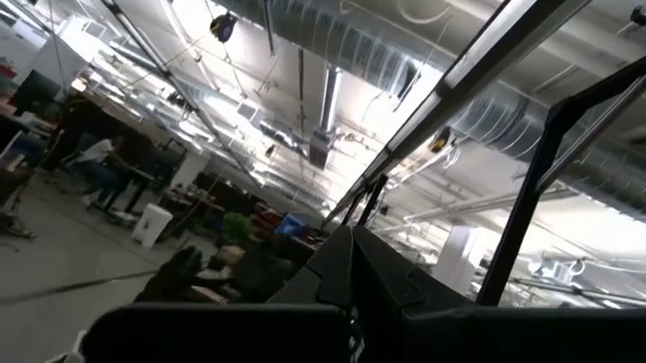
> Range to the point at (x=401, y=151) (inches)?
107.4 inches
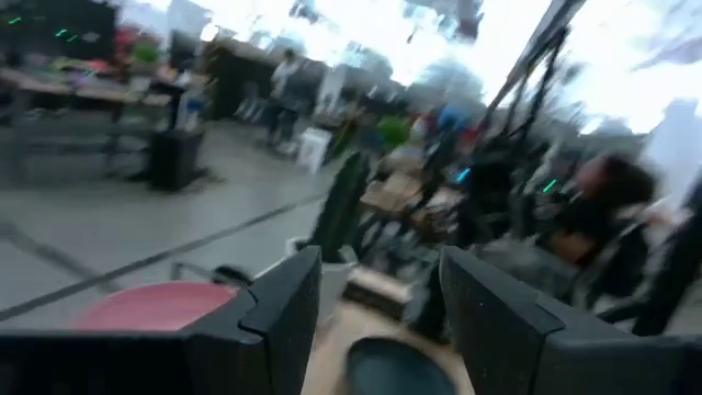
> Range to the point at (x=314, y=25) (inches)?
214.3 inches
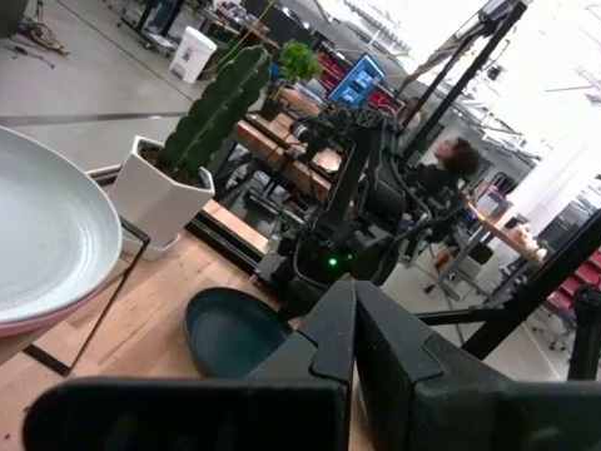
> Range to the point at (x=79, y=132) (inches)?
113.6 inches
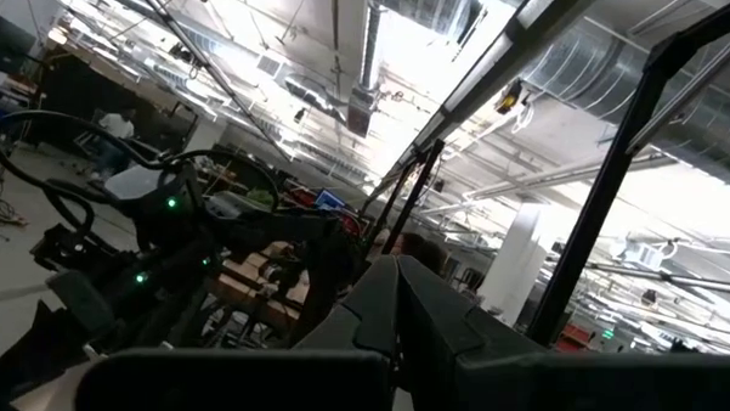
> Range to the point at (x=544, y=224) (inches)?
189.6 inches
